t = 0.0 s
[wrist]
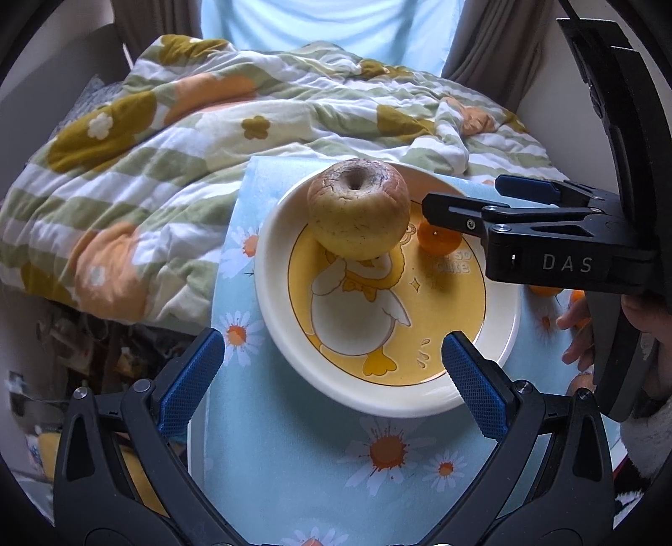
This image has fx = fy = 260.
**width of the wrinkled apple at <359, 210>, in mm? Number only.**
65

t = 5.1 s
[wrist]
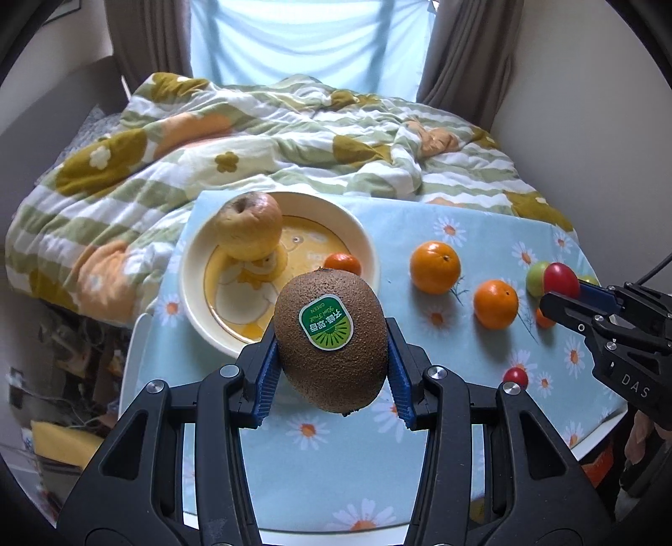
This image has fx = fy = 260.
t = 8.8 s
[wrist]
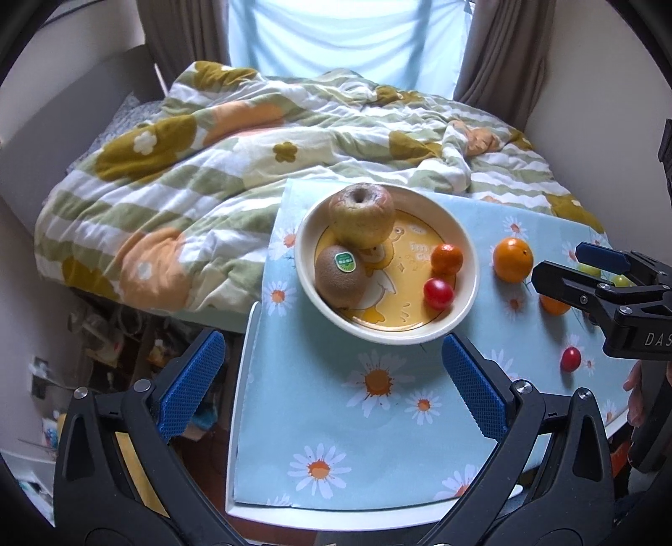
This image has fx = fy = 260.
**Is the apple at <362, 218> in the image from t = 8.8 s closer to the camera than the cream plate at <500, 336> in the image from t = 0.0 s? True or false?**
False.

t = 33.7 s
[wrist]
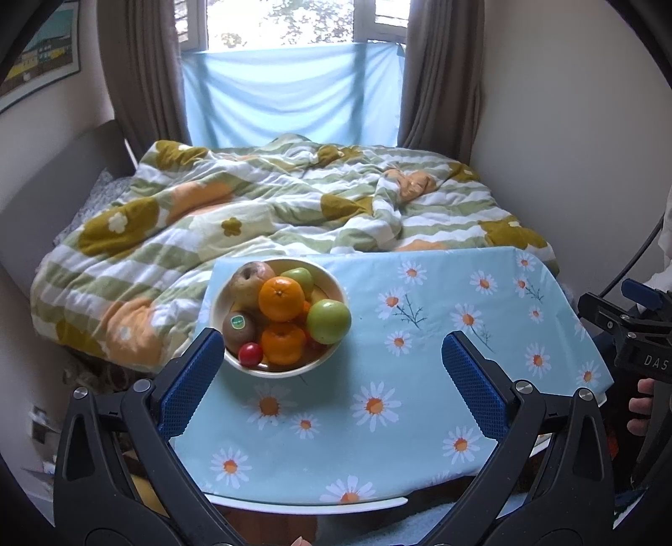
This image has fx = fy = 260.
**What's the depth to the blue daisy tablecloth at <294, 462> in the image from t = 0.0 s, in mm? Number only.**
125

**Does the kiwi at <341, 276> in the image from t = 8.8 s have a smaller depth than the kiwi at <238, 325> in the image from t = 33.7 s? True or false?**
True.

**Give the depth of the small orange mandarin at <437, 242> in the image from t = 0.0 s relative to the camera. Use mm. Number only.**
193

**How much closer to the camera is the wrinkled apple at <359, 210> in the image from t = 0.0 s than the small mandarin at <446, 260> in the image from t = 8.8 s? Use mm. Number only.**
107

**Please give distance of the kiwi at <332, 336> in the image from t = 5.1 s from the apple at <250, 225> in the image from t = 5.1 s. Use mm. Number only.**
163

